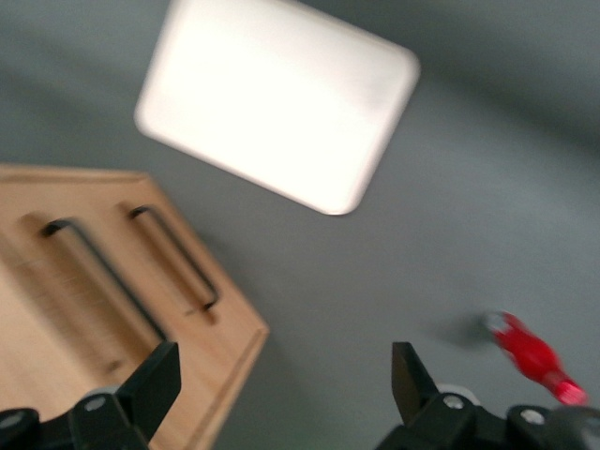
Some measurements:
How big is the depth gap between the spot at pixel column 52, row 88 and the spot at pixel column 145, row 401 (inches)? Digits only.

19.8

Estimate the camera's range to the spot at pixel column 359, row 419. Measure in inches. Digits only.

25.2

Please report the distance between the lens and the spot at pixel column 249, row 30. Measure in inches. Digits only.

22.3

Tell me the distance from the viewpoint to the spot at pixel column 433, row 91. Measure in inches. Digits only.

21.7

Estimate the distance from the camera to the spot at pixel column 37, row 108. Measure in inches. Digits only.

24.6

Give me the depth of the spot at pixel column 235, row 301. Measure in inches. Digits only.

23.5

